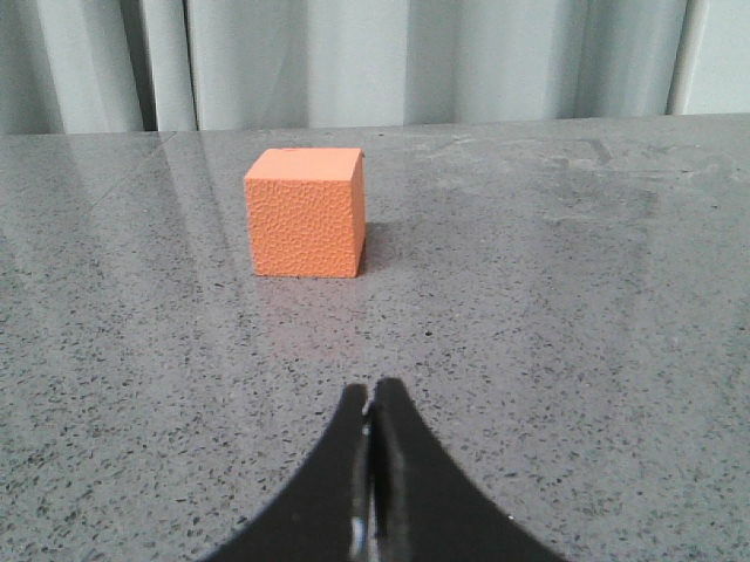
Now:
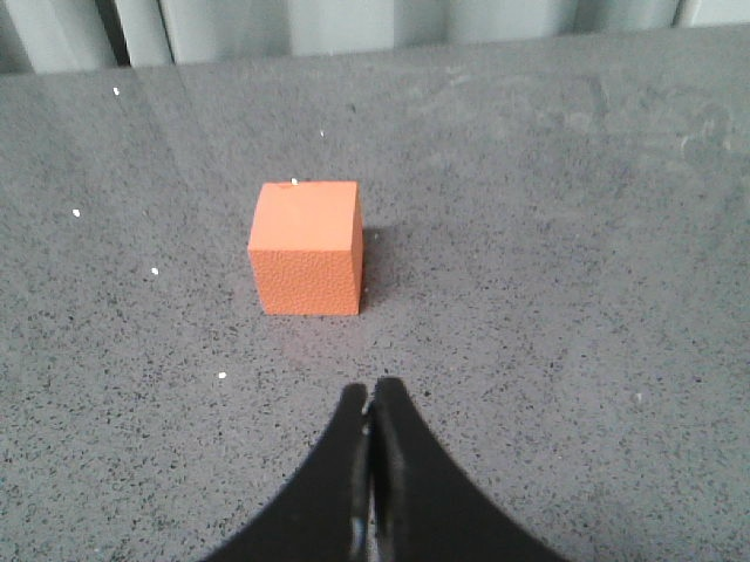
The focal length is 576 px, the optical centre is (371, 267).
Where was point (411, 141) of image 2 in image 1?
[418, 173]
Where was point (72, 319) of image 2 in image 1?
[48, 275]
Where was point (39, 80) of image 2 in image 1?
[68, 137]
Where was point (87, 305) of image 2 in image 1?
[67, 266]
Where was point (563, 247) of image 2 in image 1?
[575, 236]
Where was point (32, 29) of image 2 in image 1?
[72, 94]
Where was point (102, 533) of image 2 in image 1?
[24, 438]
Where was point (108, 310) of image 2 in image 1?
[88, 270]
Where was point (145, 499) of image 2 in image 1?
[86, 410]
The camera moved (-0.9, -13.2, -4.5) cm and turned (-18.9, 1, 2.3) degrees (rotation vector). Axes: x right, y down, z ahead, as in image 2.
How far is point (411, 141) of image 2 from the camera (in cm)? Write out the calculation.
In image 1: (418, 173)
Lens distortion: small
Without the rotation = (418, 173) rotated by (18.9, -1, -2.3) degrees = (404, -43)
Disparity in y = -43 - 141 = -184 px
Pixels from centre = -43 - 267 = -310 px
Depth = (focal length * move down - pixels from centre * move ahead) / disparity = (576 * (-13.2) - (-310) * (-4.5)) / (-184) = (-7603.2 - 1395) / (-184) = -8998.2 / (-184) = 48.9 cm
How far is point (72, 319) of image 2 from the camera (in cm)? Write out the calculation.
In image 1: (48, 275)
Lens distortion: small
Without the rotation = (48, 275) rotated by (18.9, -1, -2.3) degrees = (15, 92)
Disparity in y = 92 - 319 = -227 px
Pixels from centre = 92 - 267 = -175 px
Depth = (focal length * move down - pixels from centre * move ahead) / disparity = (576 * (-13.2) - (-175) * (-4.5)) / (-227) = (-7603.2 - 787.5) / (-227) = -8390.7 / (-227) = 37.0 cm
